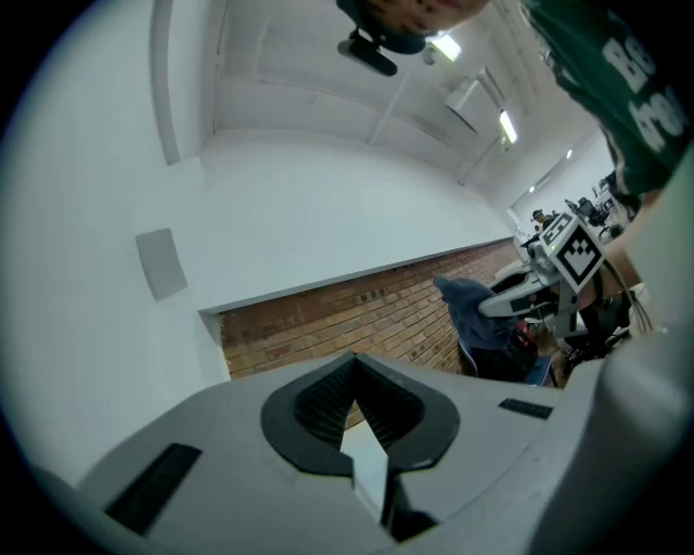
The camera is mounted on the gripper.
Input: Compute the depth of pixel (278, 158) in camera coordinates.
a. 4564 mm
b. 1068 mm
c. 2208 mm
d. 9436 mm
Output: b
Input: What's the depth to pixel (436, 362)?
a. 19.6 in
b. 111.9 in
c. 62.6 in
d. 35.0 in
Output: d
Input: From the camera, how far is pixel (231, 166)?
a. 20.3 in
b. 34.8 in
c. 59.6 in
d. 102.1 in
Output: b
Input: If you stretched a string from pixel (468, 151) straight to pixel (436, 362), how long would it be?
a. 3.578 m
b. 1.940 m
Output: a
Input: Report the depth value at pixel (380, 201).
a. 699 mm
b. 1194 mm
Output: b
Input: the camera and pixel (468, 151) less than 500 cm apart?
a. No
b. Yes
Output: b
